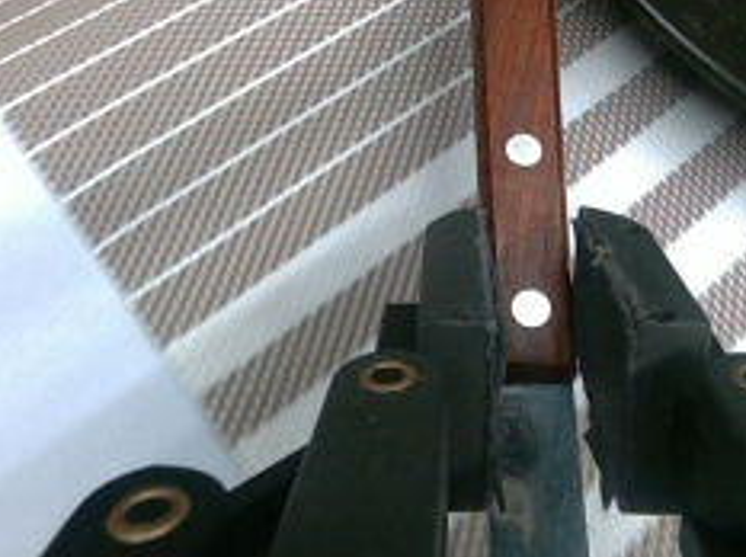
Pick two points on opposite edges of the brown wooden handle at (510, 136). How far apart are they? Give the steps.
Physical size ≈ 1.1 cm
Endpoints: (479, 138), (559, 134)
Size in pixels = √((559 − 479)² + (138 − 134)²) = 80 px
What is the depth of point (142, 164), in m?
0.141
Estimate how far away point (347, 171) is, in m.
0.144
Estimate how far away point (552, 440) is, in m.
0.083
